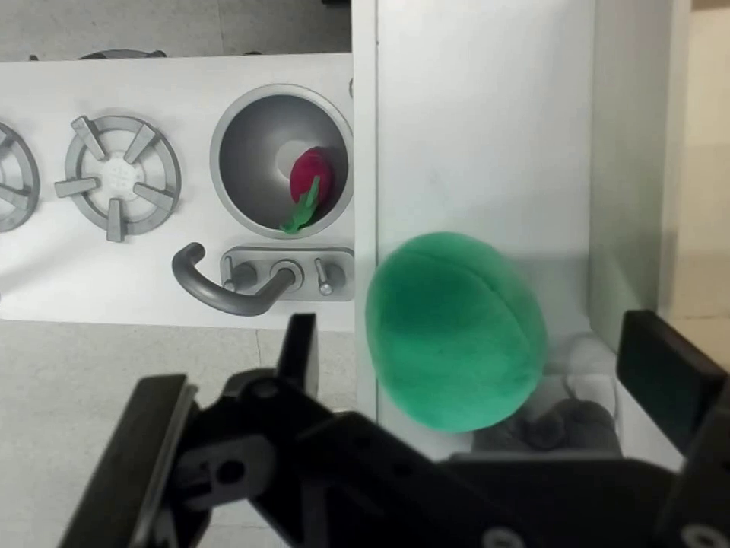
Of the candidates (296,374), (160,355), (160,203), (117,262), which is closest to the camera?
(296,374)

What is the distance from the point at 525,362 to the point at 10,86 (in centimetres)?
66.7

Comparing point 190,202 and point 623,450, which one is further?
point 190,202

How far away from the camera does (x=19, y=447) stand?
128.5 cm

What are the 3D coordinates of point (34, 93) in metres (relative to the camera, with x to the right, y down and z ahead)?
(-0.361, -0.197, 0.615)

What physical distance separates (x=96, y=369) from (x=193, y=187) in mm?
766

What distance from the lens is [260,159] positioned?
2.048 feet

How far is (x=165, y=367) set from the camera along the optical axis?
3.889 ft

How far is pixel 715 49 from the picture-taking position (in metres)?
0.189

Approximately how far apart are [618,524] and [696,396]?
5.8 cm

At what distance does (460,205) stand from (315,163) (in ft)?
1.367

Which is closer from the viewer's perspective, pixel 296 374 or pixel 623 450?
pixel 296 374

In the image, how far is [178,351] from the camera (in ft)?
3.841

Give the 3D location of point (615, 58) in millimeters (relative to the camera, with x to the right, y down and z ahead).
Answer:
(79, -68, 176)

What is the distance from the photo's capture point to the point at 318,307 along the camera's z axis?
0.626 meters

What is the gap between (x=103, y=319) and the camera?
26.57 inches

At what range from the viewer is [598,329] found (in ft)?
0.679

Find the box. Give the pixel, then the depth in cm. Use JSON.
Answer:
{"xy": [633, 229], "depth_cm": 16.6}
